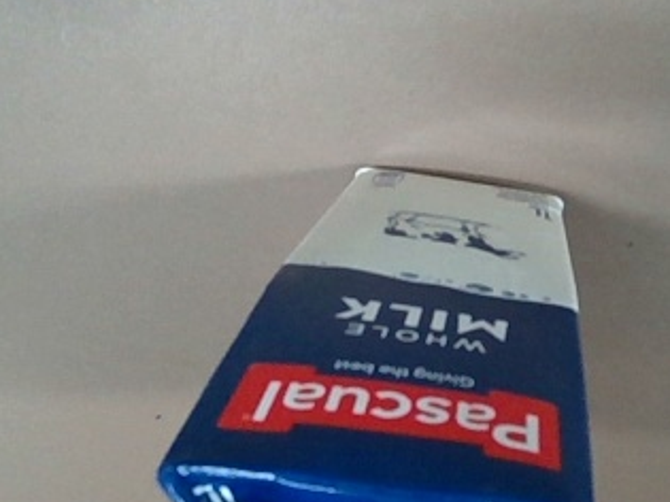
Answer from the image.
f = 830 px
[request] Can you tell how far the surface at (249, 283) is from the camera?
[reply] It's about 33.4 centimeters away.
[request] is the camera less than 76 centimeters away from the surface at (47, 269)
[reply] yes
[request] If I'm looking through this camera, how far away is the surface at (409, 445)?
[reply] Roughly 13.4 centimeters.
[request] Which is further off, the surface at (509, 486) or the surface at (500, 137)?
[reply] That would be the surface at (500, 137).
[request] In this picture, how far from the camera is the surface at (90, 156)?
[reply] 32.9 centimeters, roughly.
